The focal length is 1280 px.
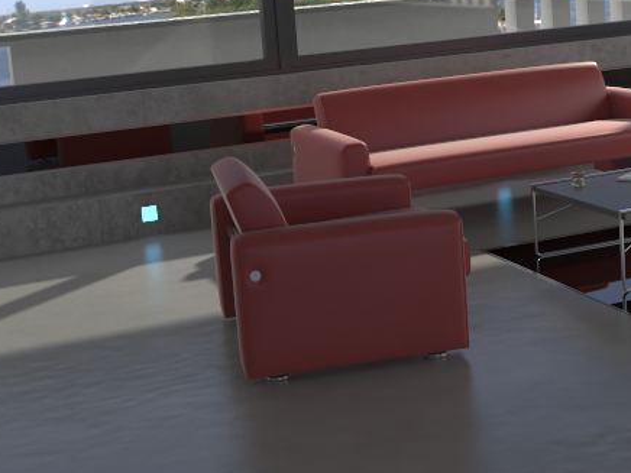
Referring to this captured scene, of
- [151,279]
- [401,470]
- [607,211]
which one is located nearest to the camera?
[401,470]

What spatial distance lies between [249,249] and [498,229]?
3030 mm

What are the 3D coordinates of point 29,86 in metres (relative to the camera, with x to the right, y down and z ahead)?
(-1.96, -1.04, 8.88)

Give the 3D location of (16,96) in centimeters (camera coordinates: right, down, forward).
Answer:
(-204, -96, 887)

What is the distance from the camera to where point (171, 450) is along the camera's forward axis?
514 cm

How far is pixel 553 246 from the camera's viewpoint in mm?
7711

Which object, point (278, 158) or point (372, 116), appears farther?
point (278, 158)

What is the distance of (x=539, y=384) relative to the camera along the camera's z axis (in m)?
5.47

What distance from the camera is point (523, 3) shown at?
33.1 ft

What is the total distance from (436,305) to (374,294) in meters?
0.29

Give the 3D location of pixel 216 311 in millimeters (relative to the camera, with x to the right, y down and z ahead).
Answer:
(-526, 396, 6973)

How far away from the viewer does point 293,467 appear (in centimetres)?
487

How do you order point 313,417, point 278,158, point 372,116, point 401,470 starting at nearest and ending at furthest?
point 401,470 < point 313,417 < point 372,116 < point 278,158

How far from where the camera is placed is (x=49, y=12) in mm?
8885

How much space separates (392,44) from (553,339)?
14.0 feet

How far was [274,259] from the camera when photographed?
5629 millimetres

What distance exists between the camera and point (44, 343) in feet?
21.9

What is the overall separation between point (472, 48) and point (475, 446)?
219 inches

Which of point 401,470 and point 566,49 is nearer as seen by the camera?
point 401,470

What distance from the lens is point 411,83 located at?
29.4 feet

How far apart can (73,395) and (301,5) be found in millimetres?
4451

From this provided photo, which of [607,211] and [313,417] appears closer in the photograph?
[313,417]

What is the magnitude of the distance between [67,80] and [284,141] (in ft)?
5.32
